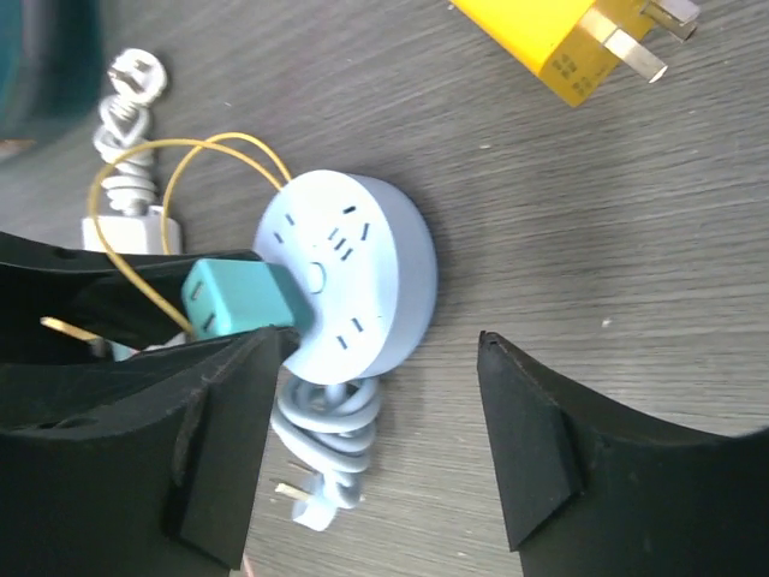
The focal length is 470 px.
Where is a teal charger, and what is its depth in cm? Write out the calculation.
Location: (231, 297)
Endpoints: (183, 301), (299, 291)
Apparent span = sqrt((299 - 183)^2 + (301 - 291)^2) = 116 px
Real span ≈ 5.1 cm
Depth = focal length * real span / apparent span = 470 * 5.1 / 116 = 20.7 cm
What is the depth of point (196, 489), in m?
0.086
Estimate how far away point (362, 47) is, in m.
0.235
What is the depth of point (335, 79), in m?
0.246
